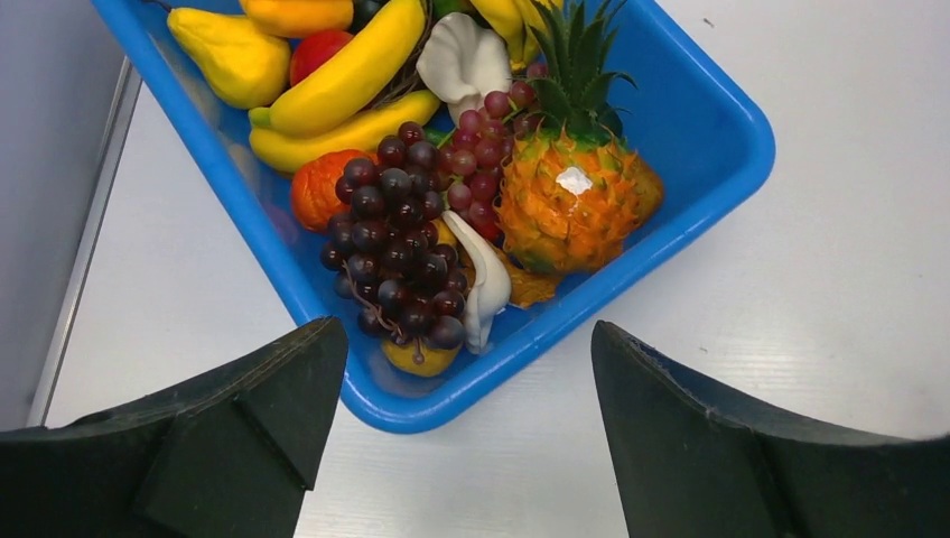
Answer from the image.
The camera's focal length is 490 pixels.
<question>Guess how far the spot seen at <316, 50> is from the lens. Give it in cm. Digits only.</question>
<answer>36.2</answer>
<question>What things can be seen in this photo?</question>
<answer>A blue bin with bananas, dark and red grapes, a pineapple, a yellow pear and other fruit, plus some white pieces and two dark gripper fingers.</answer>
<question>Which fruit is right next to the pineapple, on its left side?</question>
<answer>The red grapes</answer>
<question>Please estimate the fingertips' distance from the pineapple seen at <574, 196>. Give it in cm. Digits only.</question>
<answer>18.2</answer>
<question>I wonder which is closer to the gripper fingertips, the blue bin seen at <706, 146> or the yellow pear seen at <229, 50>.</question>
<answer>blue bin</answer>
<question>Tell me which way, left or right, the TCP should go for the spot seen at <316, 50>.</question>
<answer>left</answer>
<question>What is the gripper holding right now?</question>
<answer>Nothing</answer>
